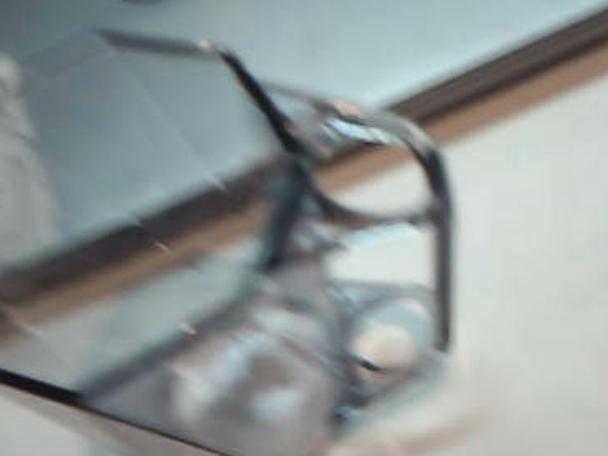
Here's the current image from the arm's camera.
farther from camera: the surface at x=37, y=223 than the surface at x=536, y=372? Yes.
From this vantage point, how far off is the surface at x=451, y=339? 219 millimeters.
Please identify which of the surface at x=517, y=446 and the surface at x=5, y=245 is nearest the camera. The surface at x=517, y=446.
Can you tell how far the surface at x=460, y=311 is from the camera? 223 millimeters.
